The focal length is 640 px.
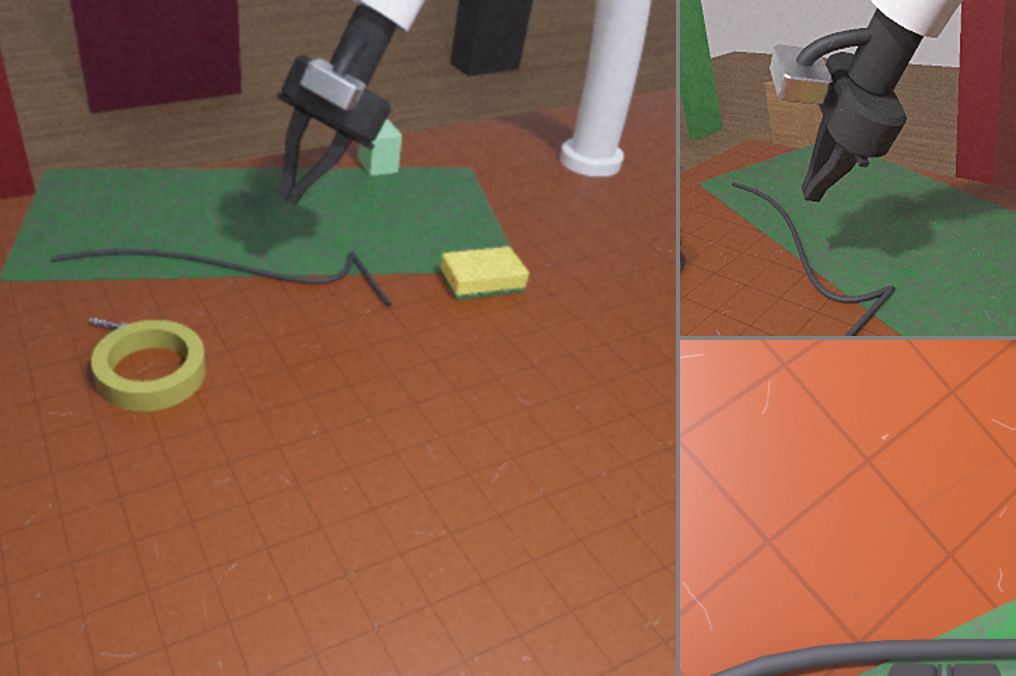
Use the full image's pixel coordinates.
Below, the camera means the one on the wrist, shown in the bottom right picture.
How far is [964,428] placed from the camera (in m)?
0.249

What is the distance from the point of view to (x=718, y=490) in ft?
0.740

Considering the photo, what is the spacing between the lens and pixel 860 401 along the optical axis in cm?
24.3

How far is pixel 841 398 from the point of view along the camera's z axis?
0.242 metres
